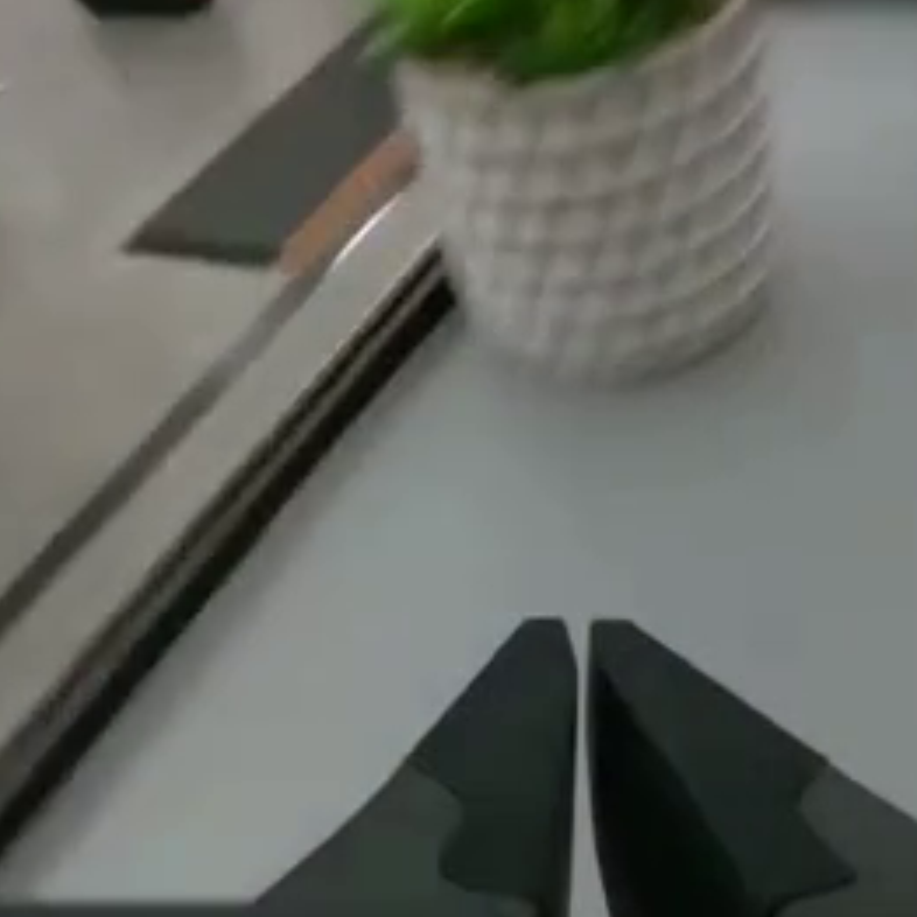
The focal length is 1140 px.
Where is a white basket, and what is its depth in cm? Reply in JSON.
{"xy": [593, 176], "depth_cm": 39.8}
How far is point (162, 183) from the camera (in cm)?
289.9
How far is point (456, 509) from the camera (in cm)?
44.2
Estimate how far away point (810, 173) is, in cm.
53.8
